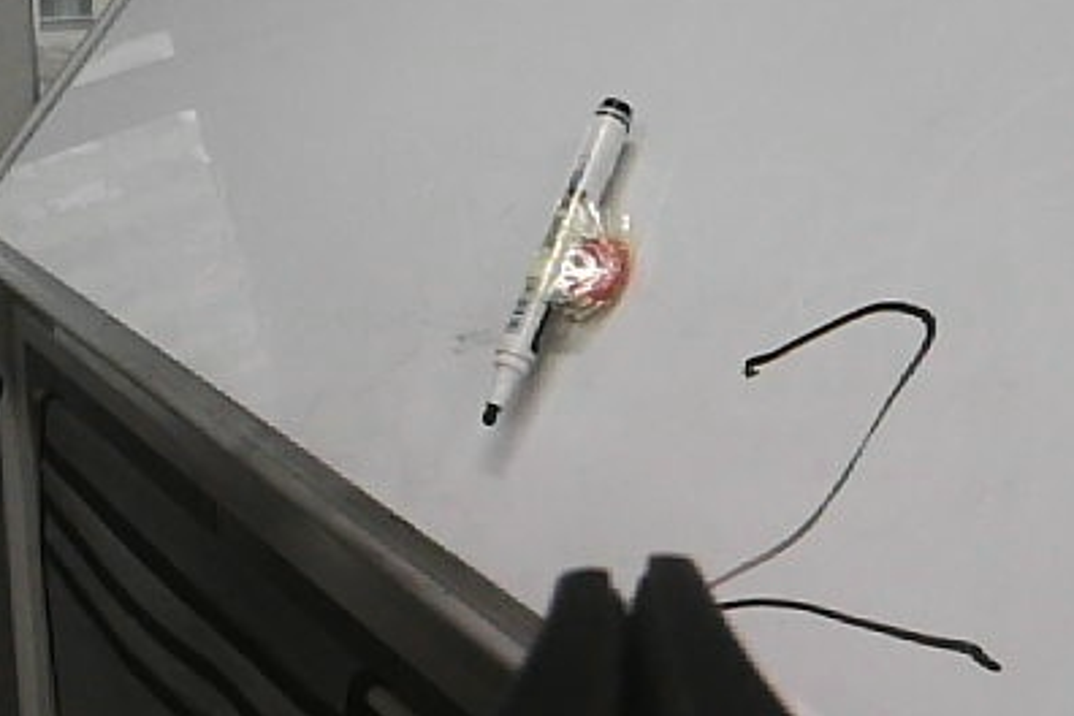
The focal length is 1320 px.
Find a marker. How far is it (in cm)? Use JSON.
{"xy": [516, 348], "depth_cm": 49.1}
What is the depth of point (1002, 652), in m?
0.35
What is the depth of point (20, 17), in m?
0.85
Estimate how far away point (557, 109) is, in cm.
56.4
